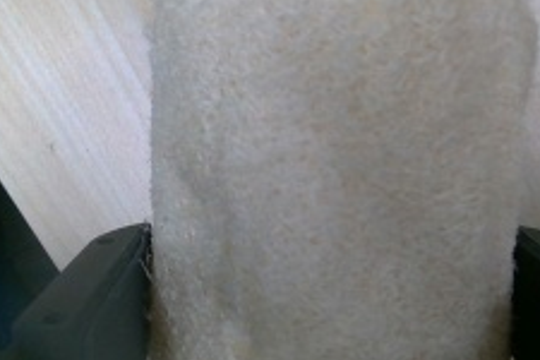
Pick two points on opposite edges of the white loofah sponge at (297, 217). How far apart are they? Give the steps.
Real size ~ 5.4 cm
Endpoints: (154, 214), (516, 224)
Apparent size = sqrt((516 - 154)**2 + (224 - 214)**2) = 362 px
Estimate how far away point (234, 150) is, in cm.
6.8
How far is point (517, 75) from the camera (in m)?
0.069
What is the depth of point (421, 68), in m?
0.064
